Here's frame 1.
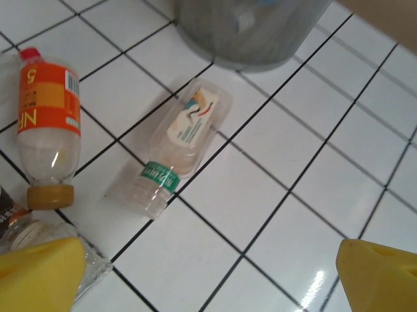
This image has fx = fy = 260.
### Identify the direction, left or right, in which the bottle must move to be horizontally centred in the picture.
Right

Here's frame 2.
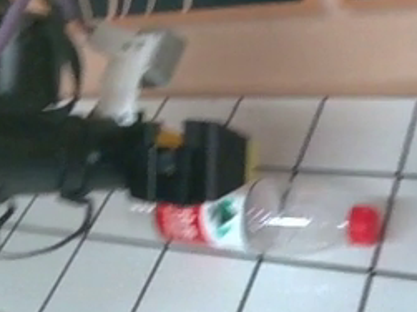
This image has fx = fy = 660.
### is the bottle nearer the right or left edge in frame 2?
Right

